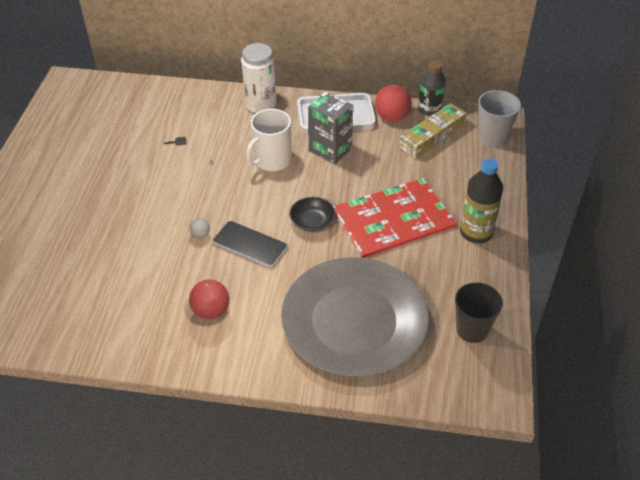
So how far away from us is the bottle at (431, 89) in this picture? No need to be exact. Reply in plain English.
1.8 metres.
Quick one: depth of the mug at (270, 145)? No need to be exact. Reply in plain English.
I'd say 1.7 metres.
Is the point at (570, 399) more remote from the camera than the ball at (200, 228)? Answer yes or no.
Yes.
